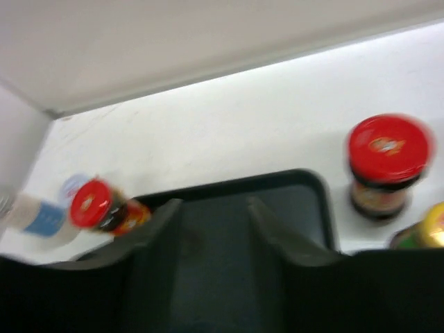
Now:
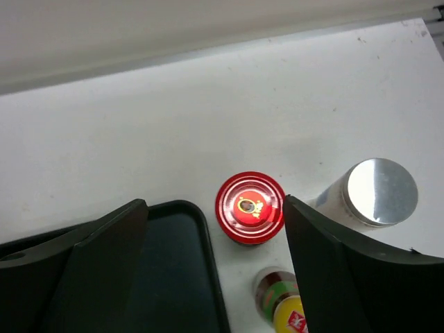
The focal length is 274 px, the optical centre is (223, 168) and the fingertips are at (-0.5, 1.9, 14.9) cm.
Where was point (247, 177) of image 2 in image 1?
[384, 117]
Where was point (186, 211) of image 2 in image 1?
[307, 182]
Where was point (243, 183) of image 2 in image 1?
[379, 123]
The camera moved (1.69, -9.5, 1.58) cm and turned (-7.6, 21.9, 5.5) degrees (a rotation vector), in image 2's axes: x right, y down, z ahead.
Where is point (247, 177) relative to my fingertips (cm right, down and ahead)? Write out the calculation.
Match in image 1: (384, 117)
Lens distortion: small
Without the rotation = (384, 117) rotated by (7.6, -21.9, -5.5) degrees = (261, 78)
Disparity in y = 78 - 177 = -99 px
Pixels from centre = 78 - 168 = -90 px
Depth = (focal length * move down - pixels from centre * move ahead) / disparity = (274 * (-9.5) - (-90) * 1.58) / (-99) = (-2603 - (-142.2)) / (-99) = -2460.8 / (-99) = 24.9 cm
Right of the camera = (x - centre x) * depth / focal length = (247 - 223) * 24.9 / 274 = 2.2 cm
Down from the camera = (y - centre y) * depth / focal length = (177 - 168) * 24.9 / 274 = 0.8 cm
From the fingertips = (right, down, depth) - fingertips = (2.2, 0.8, 24.9) - (-0.5, 1.9, 14.9) = (2.7, -1.1, 10.0) cm
Would the fingertips close on that exact spot? no
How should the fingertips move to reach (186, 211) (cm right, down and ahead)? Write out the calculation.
Match in image 1: (307, 182)
Lens distortion: small
Without the rotation = (307, 182) rotated by (7.6, -21.9, -5.5) degrees = (199, 143)
Disparity in y = 143 - 211 = -68 px
Pixels from centre = 143 - 168 = -25 px
Depth = (focal length * move down - pixels from centre * move ahead) / disparity = (274 * (-9.5) - (-25) * 1.58) / (-68) = (-2603 - (-39.5)) / (-68) = -2563.5 / (-68) = 37.7 cm
Right of the camera = (x - centre x) * depth / focal length = (186 - 223) * 37.7 / 274 = -5.1 cm
Down from the camera = (y - centre y) * depth / focal length = (211 - 168) * 37.7 / 274 = 5.9 cm
From the fingertips = (right, down, depth) - fingertips = (-5.1, 5.9, 37.7) - (-0.5, 1.9, 14.9) = (-4.6, 4.0, 22.8) cm
Would the fingertips close on that exact spot? no
